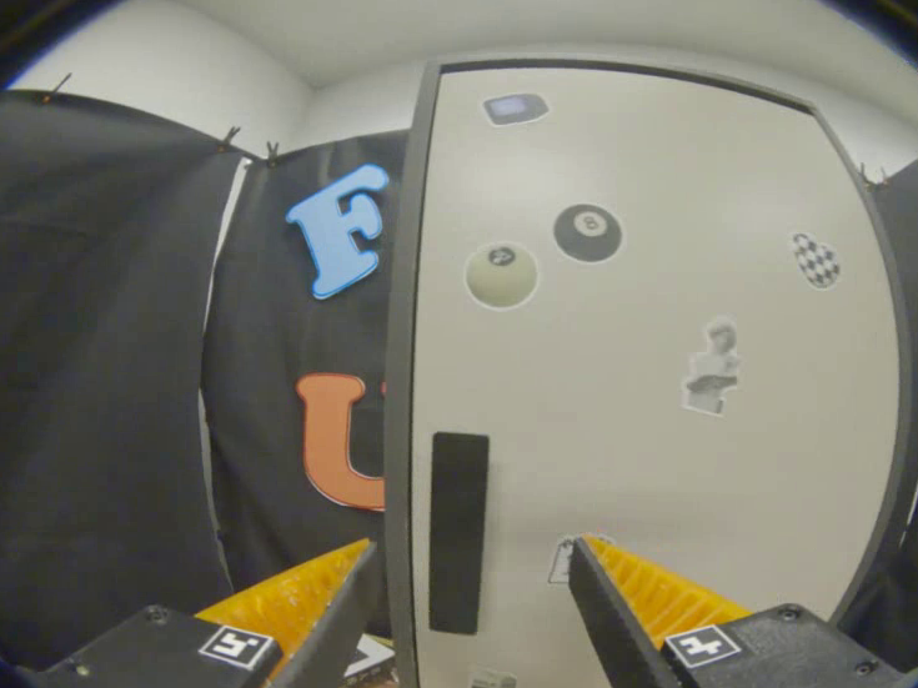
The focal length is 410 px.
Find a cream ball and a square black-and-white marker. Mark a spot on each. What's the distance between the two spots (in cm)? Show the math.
Cream ball: at (501, 275), depth ≈ 24.1 cm
Square black-and-white marker: at (236, 647), depth ≈ 6.2 cm
Difference across the image ≈ 16.5 cm
Depth difference = 24.1 − 6.2 = 17.9 cm
Total distance = √(difference across the image² + depth difference²) = √(16.5² + 17.9²) = 24.3 cm
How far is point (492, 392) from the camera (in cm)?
24.0
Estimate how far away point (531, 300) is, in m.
0.238
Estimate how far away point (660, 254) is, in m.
0.223
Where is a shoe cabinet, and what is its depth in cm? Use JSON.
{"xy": [657, 431], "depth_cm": 22.3}
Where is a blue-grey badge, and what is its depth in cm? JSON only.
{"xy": [515, 109], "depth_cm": 24.5}
